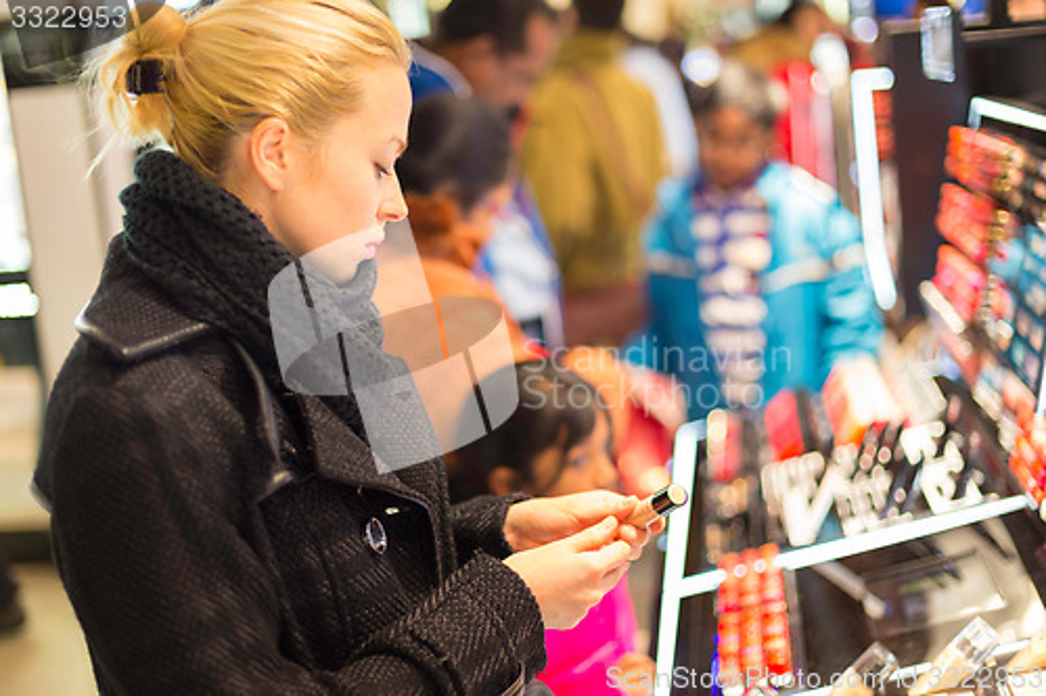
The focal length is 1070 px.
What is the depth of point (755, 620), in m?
1.534
